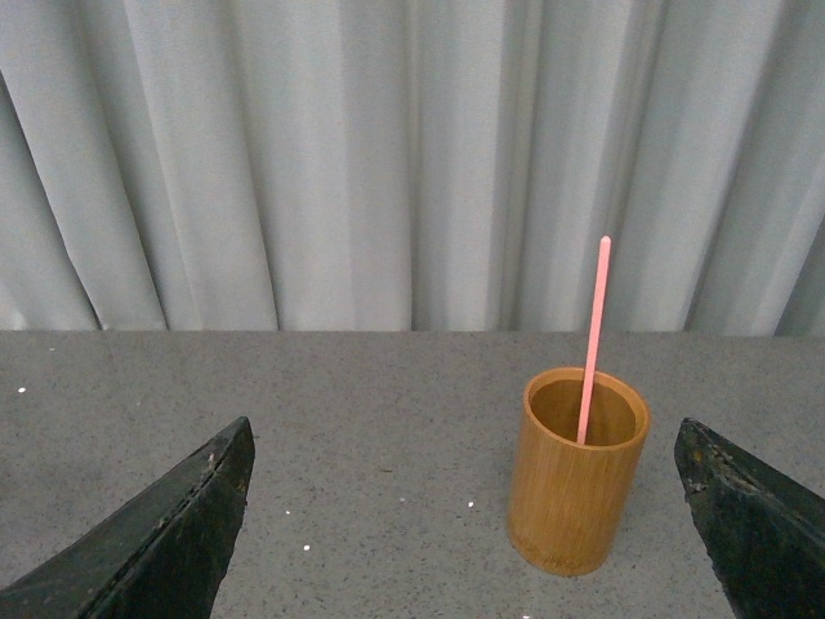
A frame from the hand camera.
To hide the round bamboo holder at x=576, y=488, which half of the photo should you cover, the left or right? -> right
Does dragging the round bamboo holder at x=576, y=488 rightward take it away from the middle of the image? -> yes
